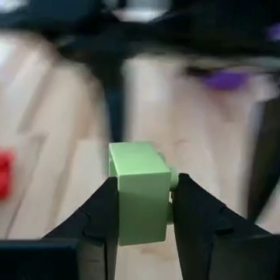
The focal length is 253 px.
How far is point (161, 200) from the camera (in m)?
0.091
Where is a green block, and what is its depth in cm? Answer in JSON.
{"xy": [139, 190], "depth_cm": 8.9}
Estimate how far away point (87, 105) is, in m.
0.395
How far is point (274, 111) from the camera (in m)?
0.135
